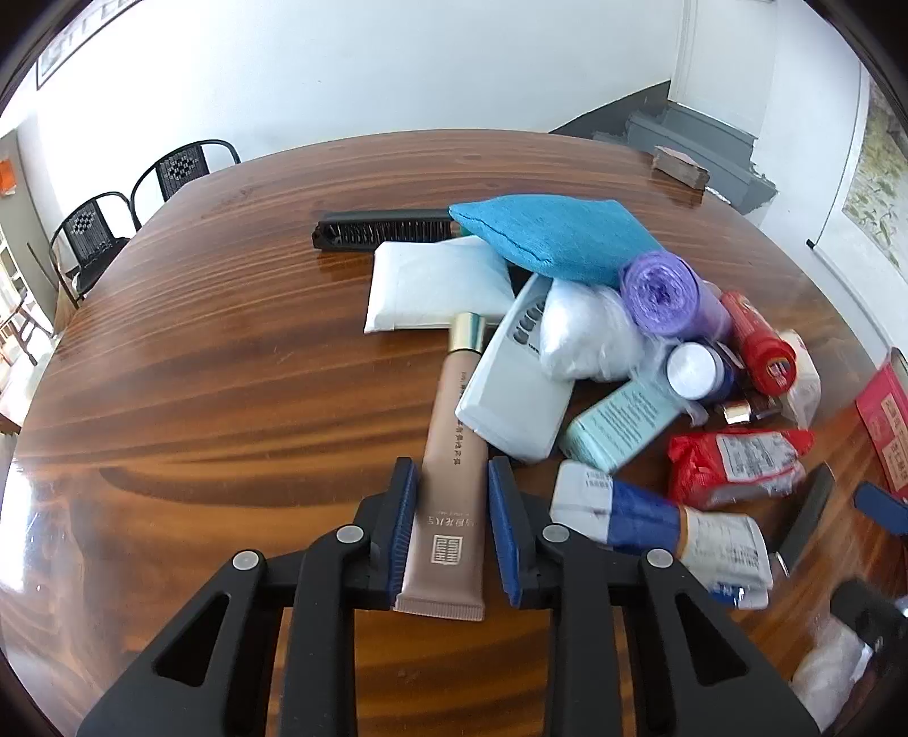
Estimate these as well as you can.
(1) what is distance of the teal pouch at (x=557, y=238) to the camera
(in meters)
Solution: 0.141
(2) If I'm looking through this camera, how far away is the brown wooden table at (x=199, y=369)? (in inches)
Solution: 6.1
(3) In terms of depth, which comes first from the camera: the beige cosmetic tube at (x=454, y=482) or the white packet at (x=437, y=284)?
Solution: beige cosmetic tube
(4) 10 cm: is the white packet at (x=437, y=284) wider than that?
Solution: no
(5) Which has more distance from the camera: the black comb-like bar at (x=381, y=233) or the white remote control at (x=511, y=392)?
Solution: black comb-like bar
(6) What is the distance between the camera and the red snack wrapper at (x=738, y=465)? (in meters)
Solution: 0.090
